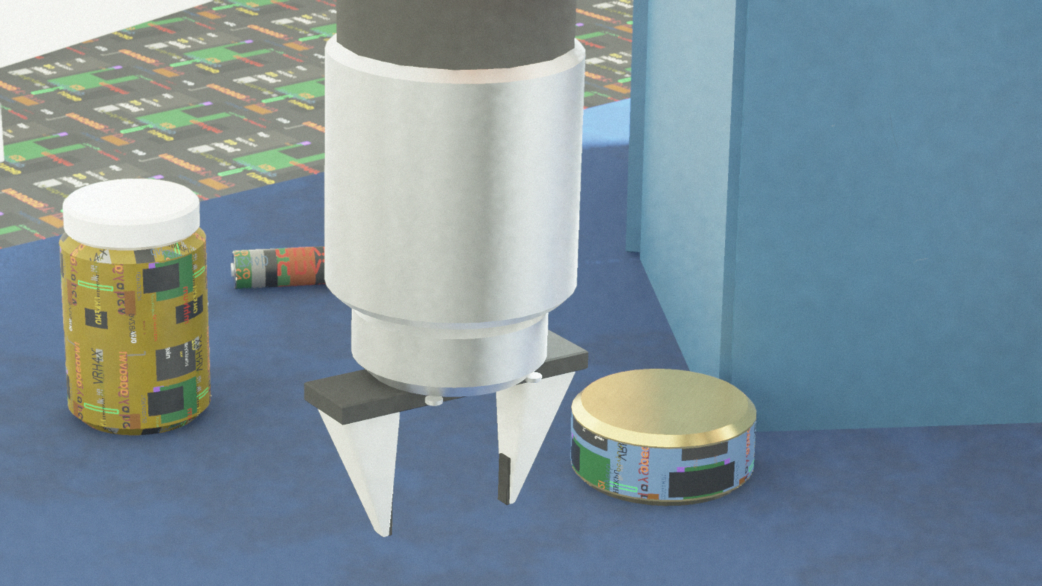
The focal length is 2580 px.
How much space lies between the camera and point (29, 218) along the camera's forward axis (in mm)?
3975

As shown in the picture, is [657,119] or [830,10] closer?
[830,10]

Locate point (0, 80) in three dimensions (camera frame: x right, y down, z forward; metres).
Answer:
(-0.944, -0.385, 4.674)

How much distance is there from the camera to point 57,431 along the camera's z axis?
123.1cm

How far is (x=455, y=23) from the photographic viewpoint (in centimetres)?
68.3

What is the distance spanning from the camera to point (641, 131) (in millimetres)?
1443

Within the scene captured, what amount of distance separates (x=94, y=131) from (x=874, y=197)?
332.2cm

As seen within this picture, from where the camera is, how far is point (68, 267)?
1.206 meters

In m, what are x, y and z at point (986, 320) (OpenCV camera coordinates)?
(0.223, 0.013, 1.235)

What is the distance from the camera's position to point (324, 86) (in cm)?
466.8

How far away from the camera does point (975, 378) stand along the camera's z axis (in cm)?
124.5

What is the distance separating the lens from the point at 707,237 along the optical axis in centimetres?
125.4

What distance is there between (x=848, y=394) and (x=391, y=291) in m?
0.566

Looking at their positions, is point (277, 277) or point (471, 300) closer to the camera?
point (471, 300)

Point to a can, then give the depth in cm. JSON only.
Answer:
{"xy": [663, 436], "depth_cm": 115.1}

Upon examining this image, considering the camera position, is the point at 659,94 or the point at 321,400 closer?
the point at 321,400

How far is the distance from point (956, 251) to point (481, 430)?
242mm

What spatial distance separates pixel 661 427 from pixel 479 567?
11.3 cm
